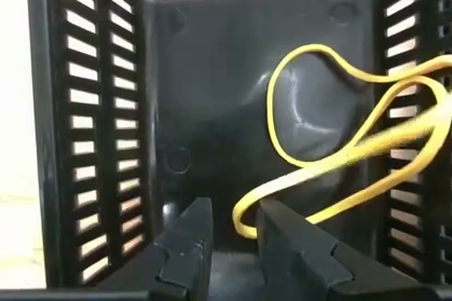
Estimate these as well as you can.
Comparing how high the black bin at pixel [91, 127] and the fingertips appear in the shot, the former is higher.
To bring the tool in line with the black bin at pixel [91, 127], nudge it left.
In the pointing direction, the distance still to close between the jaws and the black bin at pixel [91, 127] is 0.6cm.
